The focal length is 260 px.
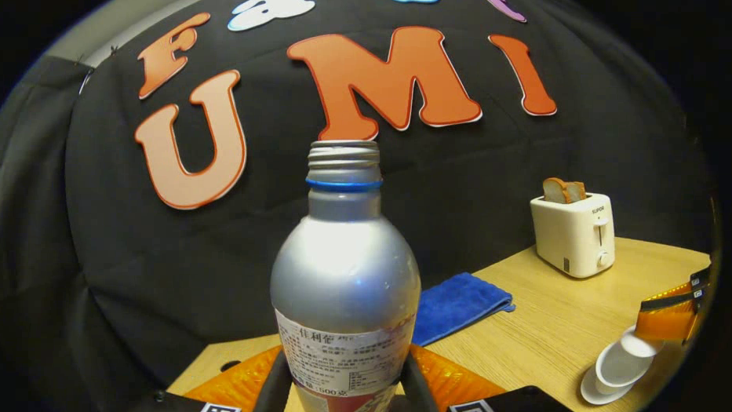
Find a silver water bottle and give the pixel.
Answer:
(344, 278)

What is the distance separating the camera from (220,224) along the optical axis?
45.7cm

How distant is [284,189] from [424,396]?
463mm

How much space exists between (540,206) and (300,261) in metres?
0.613

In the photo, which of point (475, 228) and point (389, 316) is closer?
point (389, 316)

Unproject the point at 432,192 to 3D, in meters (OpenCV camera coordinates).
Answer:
(0.145, -0.035, 0.533)

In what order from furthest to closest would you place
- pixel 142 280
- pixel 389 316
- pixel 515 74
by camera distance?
pixel 515 74, pixel 142 280, pixel 389 316

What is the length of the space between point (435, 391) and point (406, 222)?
452 millimetres

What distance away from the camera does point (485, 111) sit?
50.9 cm

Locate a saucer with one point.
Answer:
(597, 395)

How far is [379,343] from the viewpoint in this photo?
0.273 ft

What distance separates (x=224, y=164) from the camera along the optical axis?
0.455 metres

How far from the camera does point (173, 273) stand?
43.7 centimetres

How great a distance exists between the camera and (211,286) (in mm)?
458

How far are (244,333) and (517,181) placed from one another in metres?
0.799

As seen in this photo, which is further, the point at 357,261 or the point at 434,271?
the point at 434,271

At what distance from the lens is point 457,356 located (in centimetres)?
30.1

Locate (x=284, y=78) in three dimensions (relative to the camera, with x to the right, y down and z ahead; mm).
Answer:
(-166, -324, 463)

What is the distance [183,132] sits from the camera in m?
0.442
